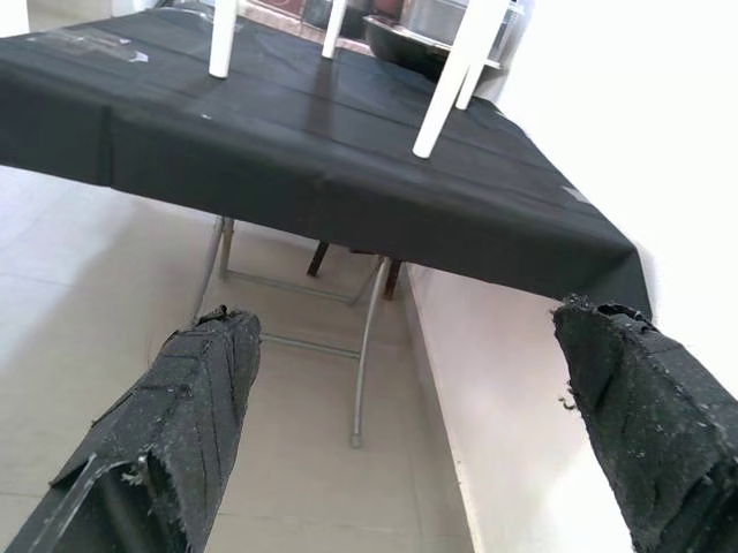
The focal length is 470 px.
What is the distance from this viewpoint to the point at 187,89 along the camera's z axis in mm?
585

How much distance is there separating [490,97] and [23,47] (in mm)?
1002

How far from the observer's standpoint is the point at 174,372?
71 millimetres

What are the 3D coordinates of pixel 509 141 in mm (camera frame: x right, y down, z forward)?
(269, -256, 908)

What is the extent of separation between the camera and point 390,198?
53.5 centimetres

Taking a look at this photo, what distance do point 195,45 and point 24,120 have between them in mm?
385

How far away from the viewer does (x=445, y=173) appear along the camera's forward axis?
2.022ft

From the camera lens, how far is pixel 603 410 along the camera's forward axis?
84 mm

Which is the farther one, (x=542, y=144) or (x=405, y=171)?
(x=542, y=144)

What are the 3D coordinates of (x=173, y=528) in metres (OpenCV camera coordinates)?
(-0.028, 0.036, 0.064)

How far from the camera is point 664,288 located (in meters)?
0.576

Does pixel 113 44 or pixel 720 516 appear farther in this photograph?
pixel 113 44

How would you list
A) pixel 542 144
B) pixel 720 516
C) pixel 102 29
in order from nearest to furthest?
pixel 720 516
pixel 102 29
pixel 542 144

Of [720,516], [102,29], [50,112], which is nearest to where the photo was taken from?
[720,516]

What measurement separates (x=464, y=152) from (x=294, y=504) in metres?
0.711

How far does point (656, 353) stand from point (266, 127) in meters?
0.549

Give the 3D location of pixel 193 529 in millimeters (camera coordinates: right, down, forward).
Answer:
(-27, 39, 69)

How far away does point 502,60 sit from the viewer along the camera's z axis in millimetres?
1178

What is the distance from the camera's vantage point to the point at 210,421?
7.6 centimetres

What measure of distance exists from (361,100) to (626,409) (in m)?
0.808

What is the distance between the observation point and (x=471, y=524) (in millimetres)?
906

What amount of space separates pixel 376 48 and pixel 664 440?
1.331 m

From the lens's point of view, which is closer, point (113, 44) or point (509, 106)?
point (113, 44)
